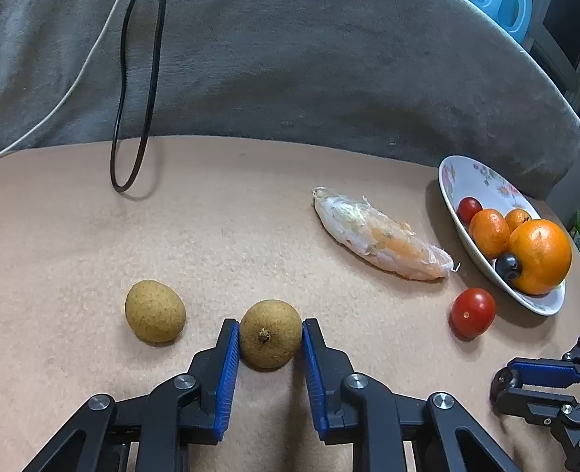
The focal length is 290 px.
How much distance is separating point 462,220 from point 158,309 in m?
0.242

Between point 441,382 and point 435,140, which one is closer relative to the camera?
point 441,382

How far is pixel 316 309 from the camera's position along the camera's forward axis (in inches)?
5.47

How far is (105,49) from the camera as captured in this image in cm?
13.8

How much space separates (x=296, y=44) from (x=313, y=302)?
0.566 ft

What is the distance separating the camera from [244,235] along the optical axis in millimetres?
157

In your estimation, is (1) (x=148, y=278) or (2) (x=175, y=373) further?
(1) (x=148, y=278)

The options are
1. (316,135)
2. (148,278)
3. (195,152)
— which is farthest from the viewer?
(316,135)

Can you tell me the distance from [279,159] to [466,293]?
0.162m

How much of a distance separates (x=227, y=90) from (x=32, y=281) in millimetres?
180

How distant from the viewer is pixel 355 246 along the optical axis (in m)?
0.165

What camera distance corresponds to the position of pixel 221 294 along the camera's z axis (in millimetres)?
131

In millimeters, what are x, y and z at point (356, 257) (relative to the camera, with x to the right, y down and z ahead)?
(40, 12, 169)

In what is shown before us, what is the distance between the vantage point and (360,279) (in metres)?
0.159

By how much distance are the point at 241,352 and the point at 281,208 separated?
9.5 cm

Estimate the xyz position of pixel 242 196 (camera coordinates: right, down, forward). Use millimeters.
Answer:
(-30, -25, 177)

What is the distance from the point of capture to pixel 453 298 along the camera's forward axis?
0.169m

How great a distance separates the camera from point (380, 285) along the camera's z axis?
0.525 feet

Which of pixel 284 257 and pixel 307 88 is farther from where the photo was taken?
pixel 307 88

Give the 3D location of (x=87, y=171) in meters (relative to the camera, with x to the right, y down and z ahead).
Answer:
(-0.140, -0.048, 0.161)

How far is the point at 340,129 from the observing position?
9.33 inches

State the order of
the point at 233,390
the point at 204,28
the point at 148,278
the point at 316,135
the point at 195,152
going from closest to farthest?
the point at 233,390 → the point at 148,278 → the point at 204,28 → the point at 195,152 → the point at 316,135

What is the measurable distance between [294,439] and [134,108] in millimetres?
234
